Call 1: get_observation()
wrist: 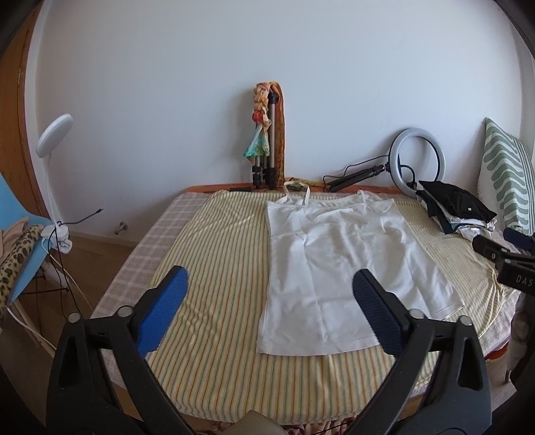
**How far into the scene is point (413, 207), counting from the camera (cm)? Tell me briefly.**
Looking through the camera, point (413, 207) is about 52.0 centimeters away.

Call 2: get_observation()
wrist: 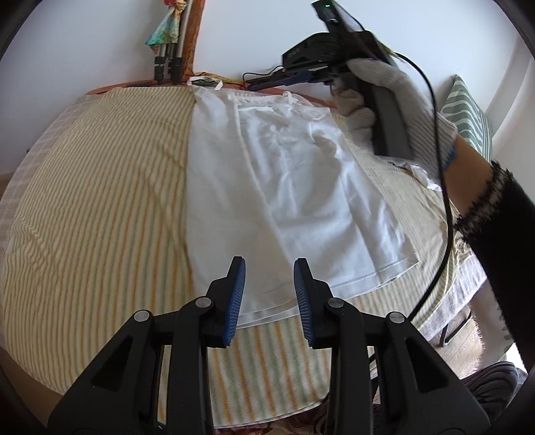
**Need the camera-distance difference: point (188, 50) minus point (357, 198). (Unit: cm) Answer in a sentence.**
From the viewpoint, point (188, 50) is farther than point (357, 198) by approximately 8.5 centimeters.

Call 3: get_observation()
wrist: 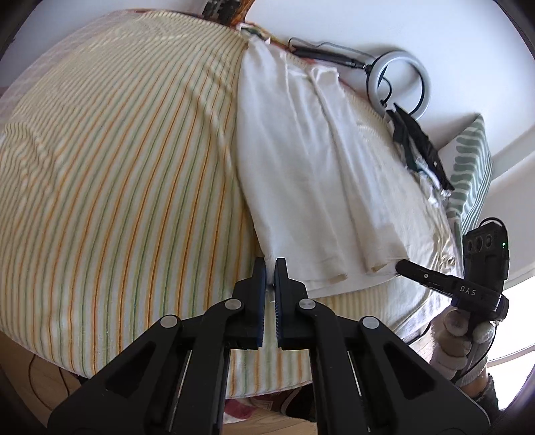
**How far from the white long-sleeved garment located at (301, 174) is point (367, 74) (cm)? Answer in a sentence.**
The segment joining point (367, 74) and the white long-sleeved garment located at (301, 174) has a length of 49.8 centimeters.

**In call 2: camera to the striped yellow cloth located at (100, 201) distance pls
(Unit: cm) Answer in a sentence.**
The estimated depth of the striped yellow cloth located at (100, 201) from the camera is 17.2 centimeters.

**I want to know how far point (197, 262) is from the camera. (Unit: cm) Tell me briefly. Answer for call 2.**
Point (197, 262) is at a depth of 16.0 centimeters.

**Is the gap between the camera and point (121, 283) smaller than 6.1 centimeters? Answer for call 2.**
No.

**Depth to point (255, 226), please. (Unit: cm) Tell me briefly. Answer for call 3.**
The distance between the lens and point (255, 226) is 14.6 centimeters.

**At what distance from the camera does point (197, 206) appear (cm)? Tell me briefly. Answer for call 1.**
Measured from the camera, point (197, 206) is 56.9 centimeters away.

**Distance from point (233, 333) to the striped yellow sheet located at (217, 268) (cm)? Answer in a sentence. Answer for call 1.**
As the crow flies, the striped yellow sheet located at (217, 268) to point (233, 333) is 13.6 centimeters.

